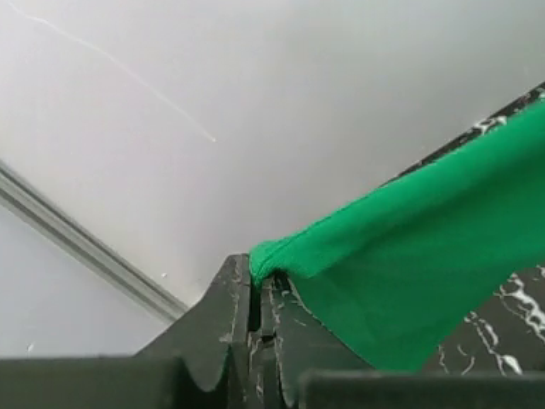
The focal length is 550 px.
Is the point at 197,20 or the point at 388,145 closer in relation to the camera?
the point at 197,20

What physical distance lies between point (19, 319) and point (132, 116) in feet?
0.875

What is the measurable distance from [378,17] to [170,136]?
29.7cm

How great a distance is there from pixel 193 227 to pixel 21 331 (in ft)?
0.951

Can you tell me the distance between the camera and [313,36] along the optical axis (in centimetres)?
66.8

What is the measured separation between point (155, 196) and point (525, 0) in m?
0.549

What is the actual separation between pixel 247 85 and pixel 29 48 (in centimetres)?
25.2

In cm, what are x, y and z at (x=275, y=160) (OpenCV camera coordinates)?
(0.4, -6.1, 76.8)

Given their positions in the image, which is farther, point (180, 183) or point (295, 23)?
point (180, 183)

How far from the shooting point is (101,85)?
641 millimetres

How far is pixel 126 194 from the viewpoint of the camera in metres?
0.742

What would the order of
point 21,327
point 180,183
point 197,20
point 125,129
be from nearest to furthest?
point 21,327, point 197,20, point 125,129, point 180,183

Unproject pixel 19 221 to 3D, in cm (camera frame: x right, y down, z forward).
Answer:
(-31.5, 2.1, 67.8)

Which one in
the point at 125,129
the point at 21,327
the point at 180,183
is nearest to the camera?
the point at 21,327

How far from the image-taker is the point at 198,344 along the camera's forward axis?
83mm

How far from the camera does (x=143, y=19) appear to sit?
0.606 meters

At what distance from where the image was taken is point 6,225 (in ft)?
2.145

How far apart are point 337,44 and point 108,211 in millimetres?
375

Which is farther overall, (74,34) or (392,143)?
(392,143)

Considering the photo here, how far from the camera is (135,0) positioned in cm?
59.2

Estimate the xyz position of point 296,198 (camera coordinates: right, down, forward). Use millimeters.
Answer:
(35, -8, 820)

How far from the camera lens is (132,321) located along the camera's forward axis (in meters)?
0.776

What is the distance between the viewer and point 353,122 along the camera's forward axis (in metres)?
0.759
